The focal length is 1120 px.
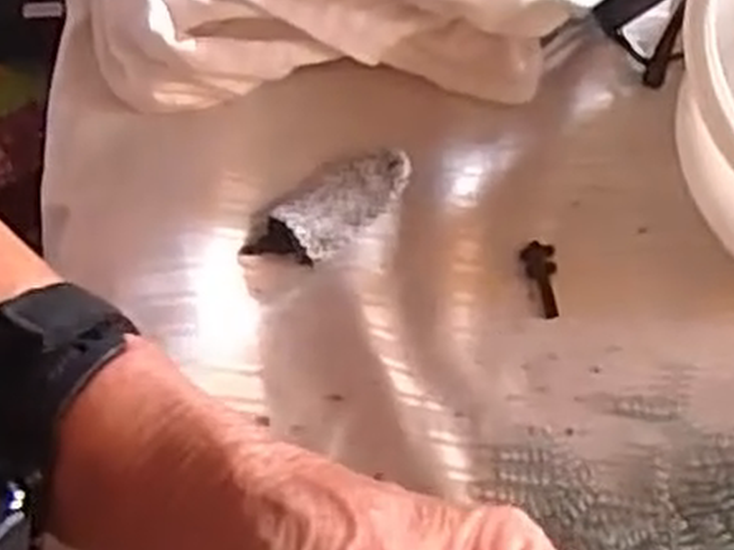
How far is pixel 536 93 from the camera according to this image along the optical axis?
428 mm

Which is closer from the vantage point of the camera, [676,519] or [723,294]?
[676,519]

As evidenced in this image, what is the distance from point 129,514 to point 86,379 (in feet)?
0.122

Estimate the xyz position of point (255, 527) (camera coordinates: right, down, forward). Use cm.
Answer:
(-2.6, 5.9, 26.5)

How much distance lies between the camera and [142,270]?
0.395m

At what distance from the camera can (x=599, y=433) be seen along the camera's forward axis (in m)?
0.386

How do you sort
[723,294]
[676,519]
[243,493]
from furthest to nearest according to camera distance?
[723,294]
[676,519]
[243,493]

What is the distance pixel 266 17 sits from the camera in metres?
0.407

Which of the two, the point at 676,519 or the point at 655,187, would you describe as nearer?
the point at 676,519

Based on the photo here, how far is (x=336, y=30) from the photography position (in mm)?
407

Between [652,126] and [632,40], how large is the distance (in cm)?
3.5

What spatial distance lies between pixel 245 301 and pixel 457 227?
83mm

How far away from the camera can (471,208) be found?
415 mm

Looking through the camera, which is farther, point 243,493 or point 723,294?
point 723,294

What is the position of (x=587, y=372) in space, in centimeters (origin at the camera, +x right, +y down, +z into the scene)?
(7.7, 3.4, 39.4)

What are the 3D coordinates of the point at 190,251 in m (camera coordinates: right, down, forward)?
(-0.063, -0.008, 0.396)

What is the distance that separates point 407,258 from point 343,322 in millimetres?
34

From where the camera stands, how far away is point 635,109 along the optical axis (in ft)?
1.419

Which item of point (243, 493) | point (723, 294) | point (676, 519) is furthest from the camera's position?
point (723, 294)

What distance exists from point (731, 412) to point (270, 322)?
6.45 inches

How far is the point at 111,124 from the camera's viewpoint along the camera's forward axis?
0.437 metres

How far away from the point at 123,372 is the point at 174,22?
170mm

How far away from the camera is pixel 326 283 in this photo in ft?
1.336
